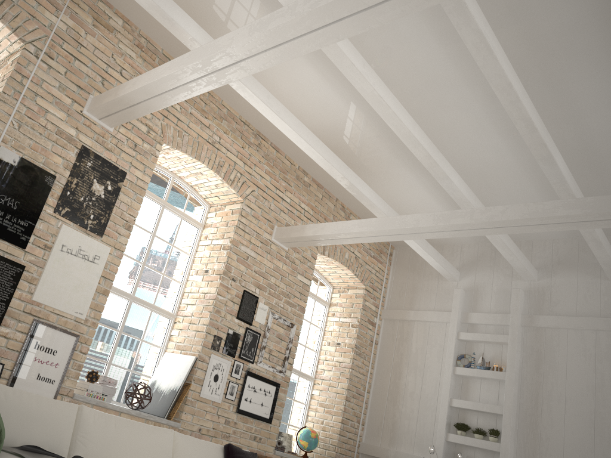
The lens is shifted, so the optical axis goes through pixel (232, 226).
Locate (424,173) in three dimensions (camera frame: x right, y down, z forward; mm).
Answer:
(2633, -718, 7282)

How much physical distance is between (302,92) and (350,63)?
5.49ft

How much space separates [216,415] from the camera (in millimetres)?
6436

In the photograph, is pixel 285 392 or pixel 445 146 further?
pixel 285 392

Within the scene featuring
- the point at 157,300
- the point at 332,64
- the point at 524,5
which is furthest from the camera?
the point at 157,300

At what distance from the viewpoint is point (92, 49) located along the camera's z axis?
561cm

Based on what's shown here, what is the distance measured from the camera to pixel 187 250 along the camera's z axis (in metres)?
7.22

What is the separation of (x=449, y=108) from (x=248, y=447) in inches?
188

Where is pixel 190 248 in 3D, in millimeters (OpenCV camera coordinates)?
(-567, 302, 7265)

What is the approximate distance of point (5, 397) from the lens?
3.45 m

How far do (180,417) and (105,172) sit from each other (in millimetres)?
2893

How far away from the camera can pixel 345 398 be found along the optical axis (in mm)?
8363

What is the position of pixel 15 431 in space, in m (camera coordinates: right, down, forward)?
(-1.39, 1.32, 3.41)

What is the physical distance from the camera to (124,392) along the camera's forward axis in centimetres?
636

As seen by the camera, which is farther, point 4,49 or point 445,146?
point 445,146

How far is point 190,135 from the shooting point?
21.3ft

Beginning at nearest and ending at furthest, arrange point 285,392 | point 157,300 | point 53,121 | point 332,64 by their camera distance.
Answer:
1. point 53,121
2. point 332,64
3. point 157,300
4. point 285,392

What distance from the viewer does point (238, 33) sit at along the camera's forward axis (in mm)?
4002

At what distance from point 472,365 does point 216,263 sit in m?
4.23

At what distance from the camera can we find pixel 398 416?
331 inches

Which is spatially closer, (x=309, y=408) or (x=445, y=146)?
(x=445, y=146)

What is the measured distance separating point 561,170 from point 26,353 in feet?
18.0

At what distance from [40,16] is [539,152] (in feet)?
16.5
